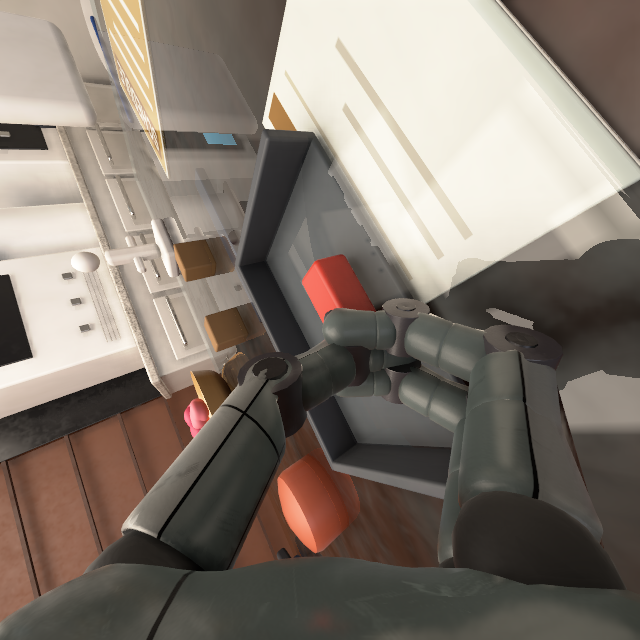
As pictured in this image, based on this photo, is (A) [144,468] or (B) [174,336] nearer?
(B) [174,336]

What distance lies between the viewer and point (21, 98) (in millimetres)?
815

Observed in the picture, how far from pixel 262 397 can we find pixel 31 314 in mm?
1757

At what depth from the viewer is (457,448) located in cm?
7.3

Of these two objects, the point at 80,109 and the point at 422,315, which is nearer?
the point at 422,315

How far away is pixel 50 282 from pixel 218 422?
5.933 ft

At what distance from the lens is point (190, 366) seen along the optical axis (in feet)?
4.360

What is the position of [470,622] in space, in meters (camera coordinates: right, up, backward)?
(0.014, -0.029, -0.025)

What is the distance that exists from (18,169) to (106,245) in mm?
776

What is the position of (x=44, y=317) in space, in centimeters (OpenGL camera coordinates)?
(-129.8, 1.2, -123.3)

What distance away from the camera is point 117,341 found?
4.302 feet

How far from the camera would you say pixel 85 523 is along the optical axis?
1480mm

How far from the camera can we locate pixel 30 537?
1.385 meters

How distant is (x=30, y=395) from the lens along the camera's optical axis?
1.283m

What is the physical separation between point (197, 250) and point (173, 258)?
32.9cm

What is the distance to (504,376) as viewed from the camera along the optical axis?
59mm

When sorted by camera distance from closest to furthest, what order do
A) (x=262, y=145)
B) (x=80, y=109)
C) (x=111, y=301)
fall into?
(x=262, y=145) → (x=80, y=109) → (x=111, y=301)

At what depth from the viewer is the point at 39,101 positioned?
836 mm

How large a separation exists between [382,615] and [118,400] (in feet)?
7.150

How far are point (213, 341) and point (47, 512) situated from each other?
6.524ft

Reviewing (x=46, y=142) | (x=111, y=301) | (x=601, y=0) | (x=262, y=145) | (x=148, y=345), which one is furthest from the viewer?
(x=46, y=142)

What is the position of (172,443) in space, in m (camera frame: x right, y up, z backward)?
(-0.997, -0.835, -1.769)

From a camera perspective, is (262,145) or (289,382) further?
(262,145)
